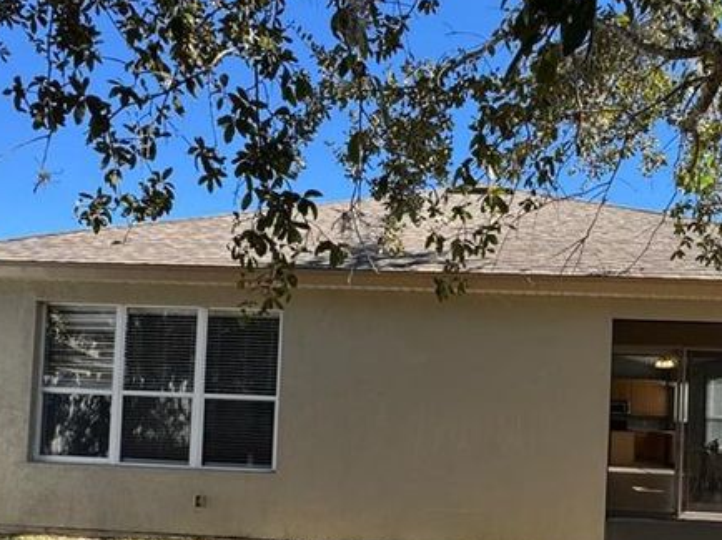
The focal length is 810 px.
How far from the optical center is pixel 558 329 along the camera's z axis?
8547 millimetres

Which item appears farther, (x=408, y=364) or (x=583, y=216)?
(x=583, y=216)

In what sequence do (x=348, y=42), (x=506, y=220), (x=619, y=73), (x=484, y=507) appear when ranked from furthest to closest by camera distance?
(x=506, y=220) → (x=484, y=507) → (x=619, y=73) → (x=348, y=42)

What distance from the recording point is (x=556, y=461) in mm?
8318

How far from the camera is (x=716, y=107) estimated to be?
658 centimetres

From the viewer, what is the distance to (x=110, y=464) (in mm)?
9180

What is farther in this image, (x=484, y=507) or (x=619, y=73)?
(x=484, y=507)

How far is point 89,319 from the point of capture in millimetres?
9667

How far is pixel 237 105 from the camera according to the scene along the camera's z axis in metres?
4.33

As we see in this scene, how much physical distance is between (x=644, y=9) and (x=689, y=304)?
446 centimetres

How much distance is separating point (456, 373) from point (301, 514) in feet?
7.54

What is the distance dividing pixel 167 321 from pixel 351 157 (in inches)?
202

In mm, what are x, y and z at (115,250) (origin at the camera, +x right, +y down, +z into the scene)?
(-2709, -160, 9673)

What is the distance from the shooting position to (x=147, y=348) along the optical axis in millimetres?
9427

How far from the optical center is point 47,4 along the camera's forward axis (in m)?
4.97

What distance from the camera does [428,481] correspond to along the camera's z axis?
8.58m

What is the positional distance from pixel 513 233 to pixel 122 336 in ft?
15.4

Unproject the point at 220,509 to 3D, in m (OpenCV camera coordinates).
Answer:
(-1.53, 2.66, 8.90)

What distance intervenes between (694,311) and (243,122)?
576cm

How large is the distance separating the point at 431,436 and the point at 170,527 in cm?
306

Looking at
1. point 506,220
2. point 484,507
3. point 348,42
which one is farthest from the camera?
point 506,220

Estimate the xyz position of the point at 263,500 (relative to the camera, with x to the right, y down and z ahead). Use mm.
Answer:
(-1055, 2561, 8847)

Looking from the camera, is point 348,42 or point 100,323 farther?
point 100,323
